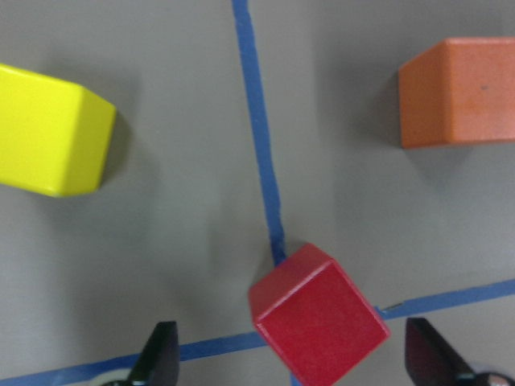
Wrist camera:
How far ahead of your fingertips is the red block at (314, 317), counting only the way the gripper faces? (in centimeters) 1.3 cm
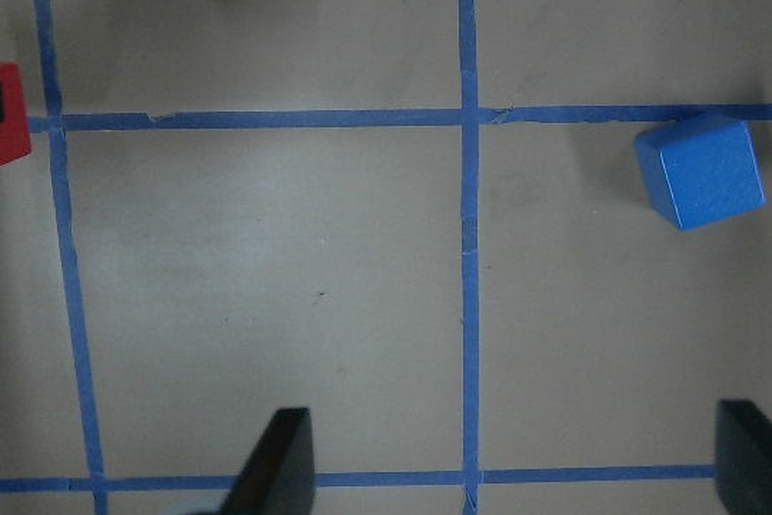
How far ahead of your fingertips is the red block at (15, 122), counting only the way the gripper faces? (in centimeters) 19.1 cm
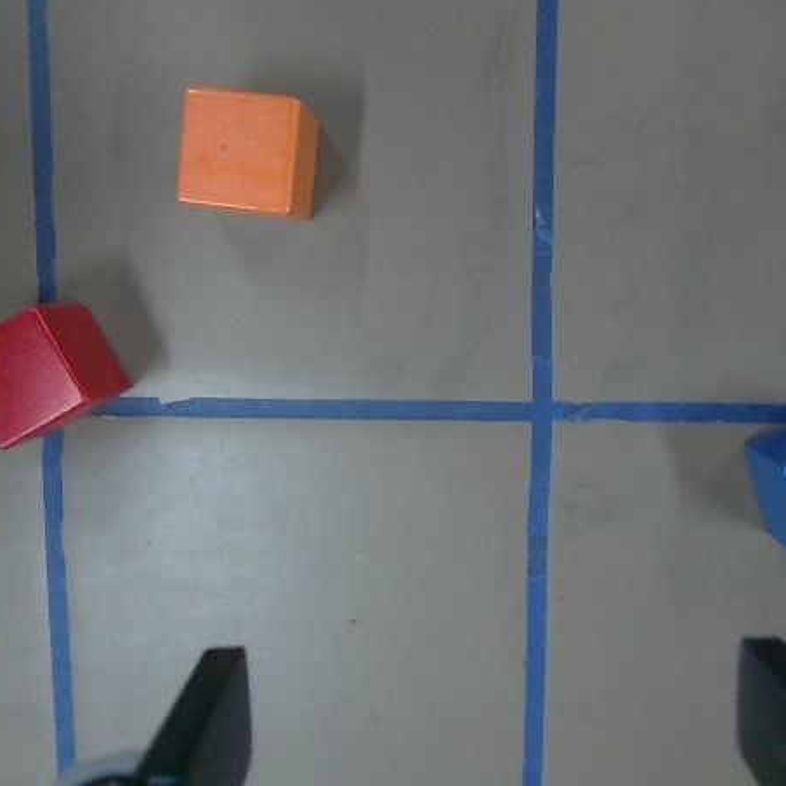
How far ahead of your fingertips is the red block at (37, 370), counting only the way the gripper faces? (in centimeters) 19.6 cm
